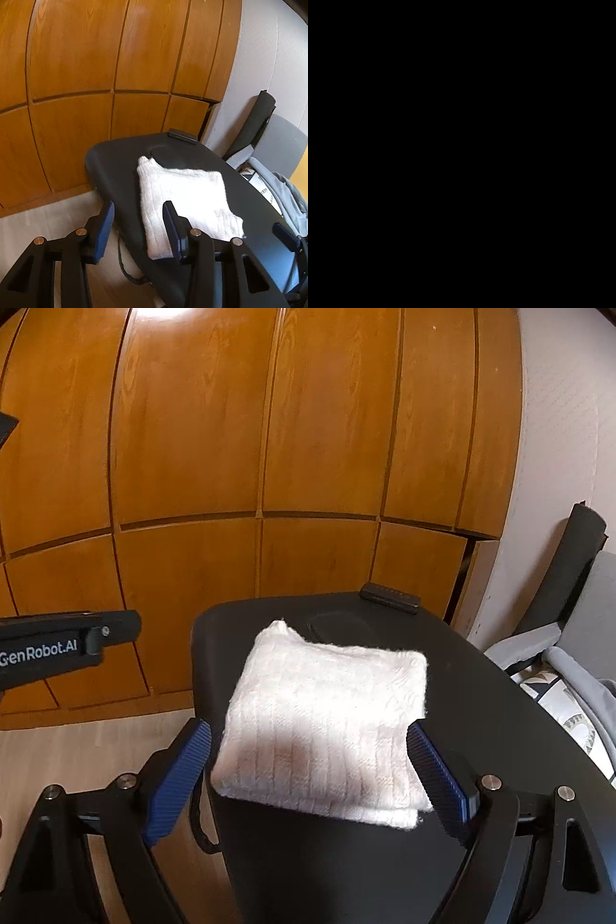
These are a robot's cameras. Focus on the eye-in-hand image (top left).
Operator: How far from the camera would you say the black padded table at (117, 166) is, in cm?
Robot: 43.4 cm.
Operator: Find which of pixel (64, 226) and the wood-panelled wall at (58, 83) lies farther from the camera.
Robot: Pixel (64, 226).
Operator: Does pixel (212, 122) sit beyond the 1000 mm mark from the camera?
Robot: Yes.
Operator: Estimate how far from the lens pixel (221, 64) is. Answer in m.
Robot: 0.952 m.
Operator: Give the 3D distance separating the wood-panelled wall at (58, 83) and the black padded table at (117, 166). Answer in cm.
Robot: 40.3 cm.
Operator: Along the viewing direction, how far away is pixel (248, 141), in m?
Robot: 0.967 m.
